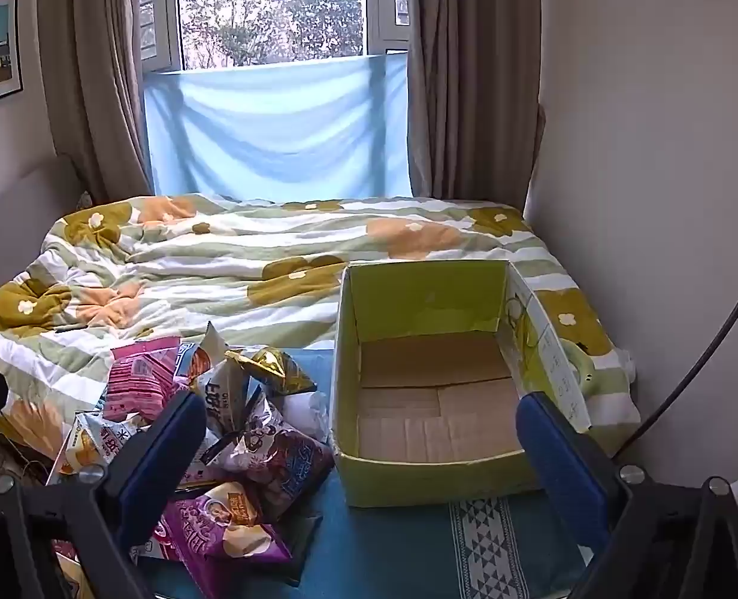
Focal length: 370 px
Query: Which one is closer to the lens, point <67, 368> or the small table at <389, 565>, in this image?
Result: the small table at <389, 565>
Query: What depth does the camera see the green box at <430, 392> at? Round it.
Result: 19 inches
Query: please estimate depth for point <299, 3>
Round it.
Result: 45 inches
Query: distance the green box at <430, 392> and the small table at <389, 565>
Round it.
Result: 9 inches
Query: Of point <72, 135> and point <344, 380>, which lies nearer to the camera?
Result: point <344, 380>
